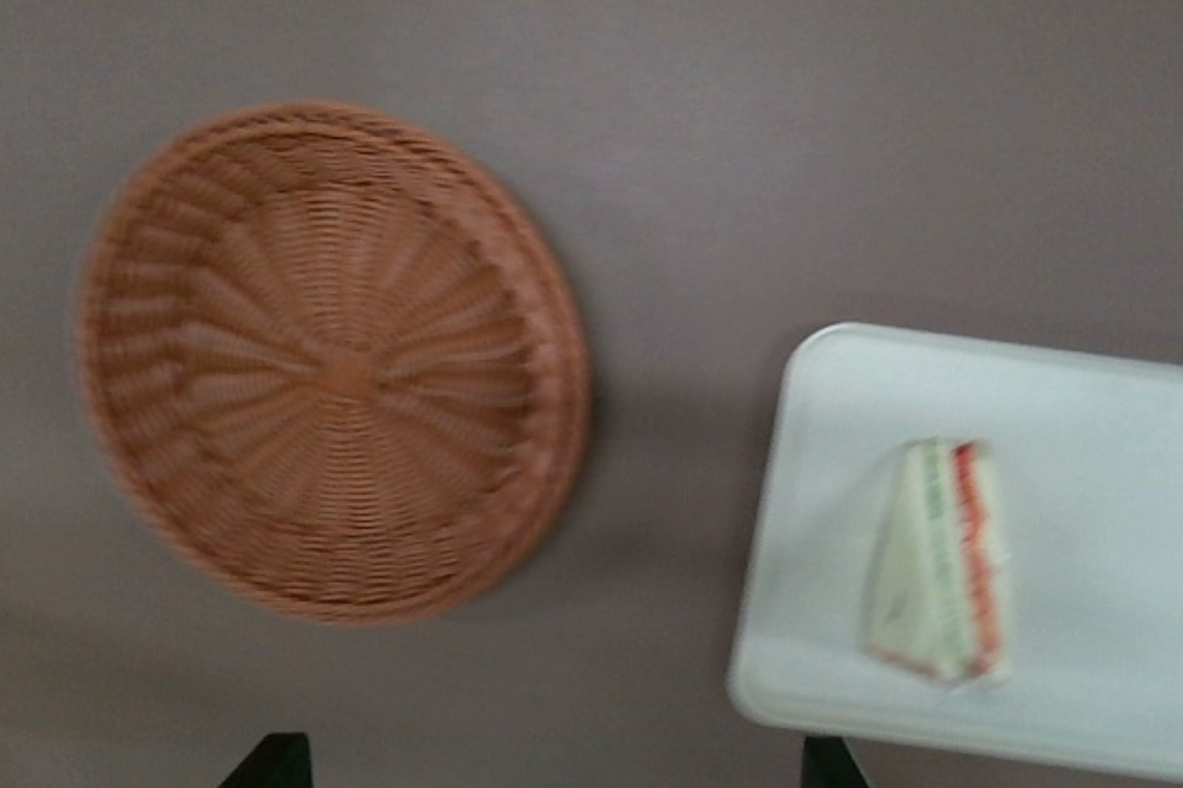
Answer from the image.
Can you estimate how wide the reddish-brown woven basket @ (x=335, y=373) actually is in m?

About 0.288 metres.

